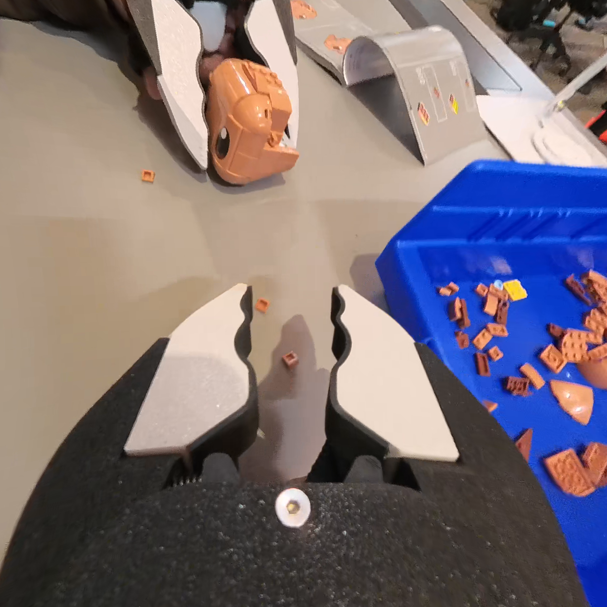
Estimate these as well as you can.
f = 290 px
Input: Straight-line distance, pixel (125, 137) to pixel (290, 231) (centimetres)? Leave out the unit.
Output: 14.8
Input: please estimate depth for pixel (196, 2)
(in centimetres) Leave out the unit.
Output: 19.0
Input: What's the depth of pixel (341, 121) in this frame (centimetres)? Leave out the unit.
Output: 29.9
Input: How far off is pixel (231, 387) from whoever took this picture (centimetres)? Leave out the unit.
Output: 7.6
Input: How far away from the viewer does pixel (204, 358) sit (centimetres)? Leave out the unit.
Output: 8.4
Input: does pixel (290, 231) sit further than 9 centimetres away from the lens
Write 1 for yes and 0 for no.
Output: 1
